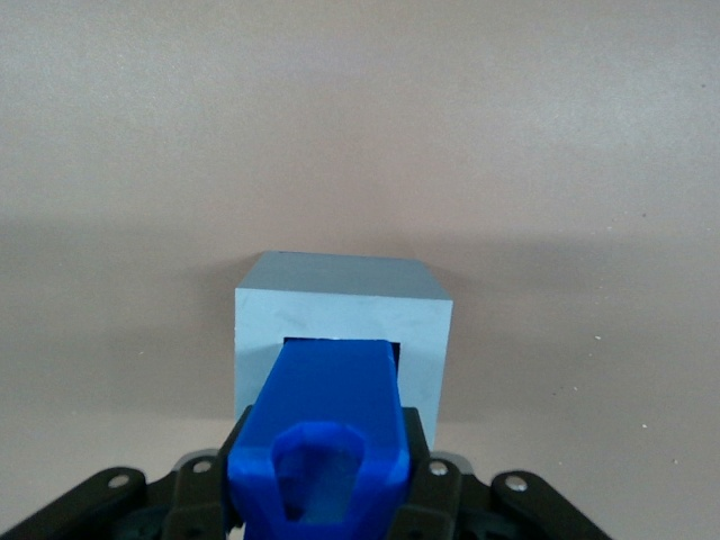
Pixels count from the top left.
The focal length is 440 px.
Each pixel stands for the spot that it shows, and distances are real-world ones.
how far between point [390, 244] and point [36, 489]
Tell me briefly.
~0.275 m
Please report the distance between the lens and point [200, 102]. Tell me briefly.
I'd estimate 0.230 m.
How much more remote from the camera is point [36, 489] than point [68, 122]? Tell me briefly.
0.049 m, approximately.
Give me the range from the camera to point [352, 59]. Tell me briefly.
Looks like 0.230 m.
From this vantage point, how far off is point [179, 438]? Tell me briefly.
It's 0.274 m away.
How far is point [390, 244] from me, looking through this camera? Tell me briefly.
Its depth is about 0.255 m.
Distance of point [209, 234] from the lens? Tell me briefly.
The camera is 0.246 m from point [209, 234].
